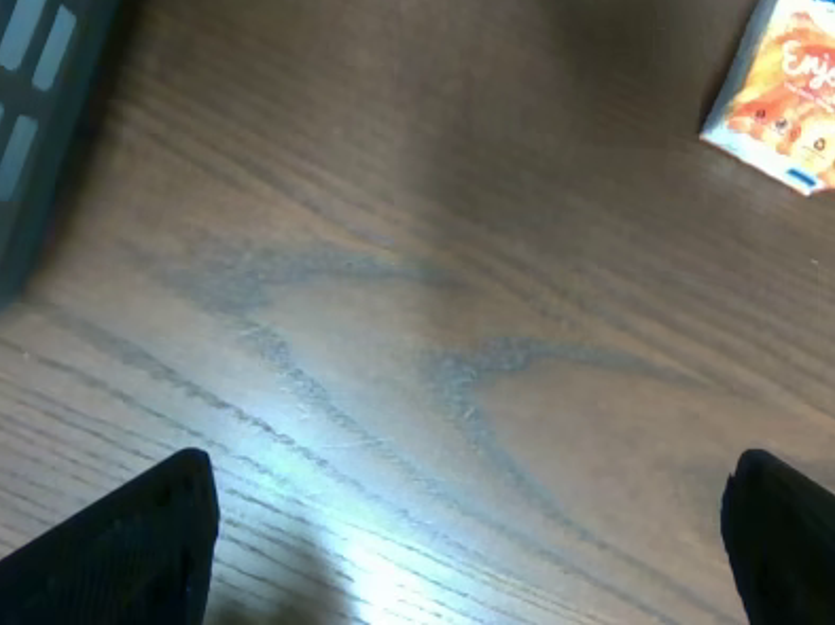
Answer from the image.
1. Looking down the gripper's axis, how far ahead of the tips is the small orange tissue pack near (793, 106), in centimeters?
17.4 centimeters
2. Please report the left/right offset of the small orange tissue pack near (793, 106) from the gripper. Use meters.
right by 0.118 meters
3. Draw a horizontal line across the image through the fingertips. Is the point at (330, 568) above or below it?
below
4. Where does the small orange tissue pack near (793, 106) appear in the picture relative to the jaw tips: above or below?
above
